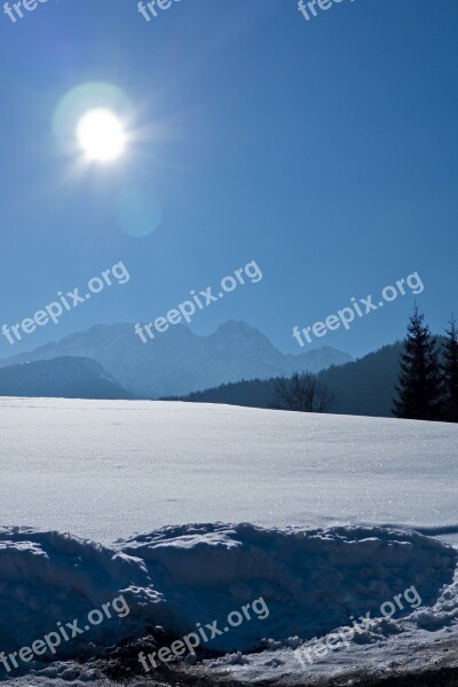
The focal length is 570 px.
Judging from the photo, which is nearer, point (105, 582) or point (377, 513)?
point (105, 582)

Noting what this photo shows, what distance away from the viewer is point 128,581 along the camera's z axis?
3.50 meters

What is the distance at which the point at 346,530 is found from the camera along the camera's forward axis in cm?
420

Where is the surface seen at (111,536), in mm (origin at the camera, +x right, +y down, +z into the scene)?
(-820, 1348, 3963)

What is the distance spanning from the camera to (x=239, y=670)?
119 inches

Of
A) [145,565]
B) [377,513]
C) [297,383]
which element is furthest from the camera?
[297,383]

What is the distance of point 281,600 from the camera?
12.0 ft

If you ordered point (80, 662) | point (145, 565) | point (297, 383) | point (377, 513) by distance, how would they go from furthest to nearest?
point (297, 383), point (377, 513), point (145, 565), point (80, 662)

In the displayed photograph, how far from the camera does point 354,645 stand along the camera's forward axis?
3.23 metres

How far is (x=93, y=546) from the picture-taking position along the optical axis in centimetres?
365

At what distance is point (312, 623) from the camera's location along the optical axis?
342 cm

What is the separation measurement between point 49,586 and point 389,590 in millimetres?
2165

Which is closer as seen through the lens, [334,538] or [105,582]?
[105,582]

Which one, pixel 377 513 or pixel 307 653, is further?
pixel 377 513

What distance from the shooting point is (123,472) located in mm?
6137

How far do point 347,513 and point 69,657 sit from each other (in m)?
2.45

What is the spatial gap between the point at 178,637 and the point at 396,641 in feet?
4.12

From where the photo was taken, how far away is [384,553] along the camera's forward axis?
3.99 meters

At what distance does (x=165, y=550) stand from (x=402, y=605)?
1563 millimetres

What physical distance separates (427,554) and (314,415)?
11.6m

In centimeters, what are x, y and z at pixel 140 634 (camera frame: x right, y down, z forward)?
(-51, 169, 329)

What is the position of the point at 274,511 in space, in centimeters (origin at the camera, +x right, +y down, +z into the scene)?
(37, 138, 467)

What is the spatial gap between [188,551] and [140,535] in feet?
1.31
